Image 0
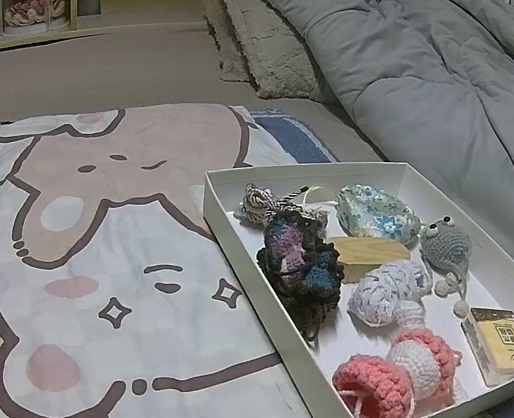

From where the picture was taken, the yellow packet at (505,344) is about 346 mm away.
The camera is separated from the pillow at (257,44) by 900 mm.
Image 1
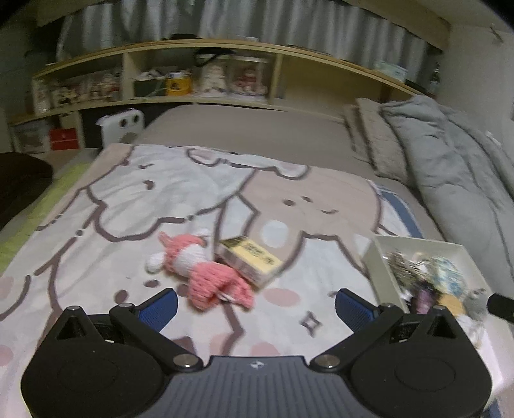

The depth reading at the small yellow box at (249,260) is 288 mm.
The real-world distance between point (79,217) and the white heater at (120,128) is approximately 708 mm.
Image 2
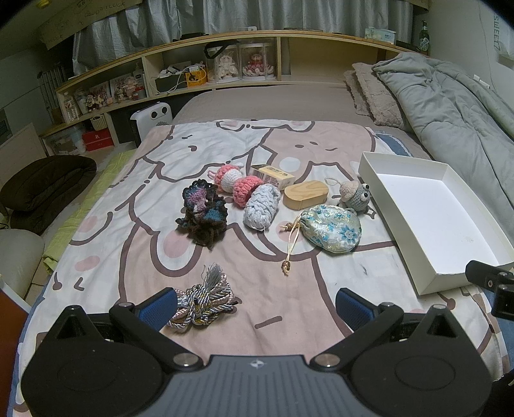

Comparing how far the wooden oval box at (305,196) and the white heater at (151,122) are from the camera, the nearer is the wooden oval box.
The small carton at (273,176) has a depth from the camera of 421 mm.
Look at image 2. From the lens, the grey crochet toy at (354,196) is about 378 mm away.
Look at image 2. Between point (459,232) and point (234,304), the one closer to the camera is point (234,304).
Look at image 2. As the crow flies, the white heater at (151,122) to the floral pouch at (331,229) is 1064 mm.
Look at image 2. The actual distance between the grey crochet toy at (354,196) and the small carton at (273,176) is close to 147 mm.
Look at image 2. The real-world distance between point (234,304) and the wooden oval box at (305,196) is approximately 231 mm.
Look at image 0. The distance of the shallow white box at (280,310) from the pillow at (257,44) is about 707 mm.
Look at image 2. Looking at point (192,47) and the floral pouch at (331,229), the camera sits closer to the floral pouch at (331,229).
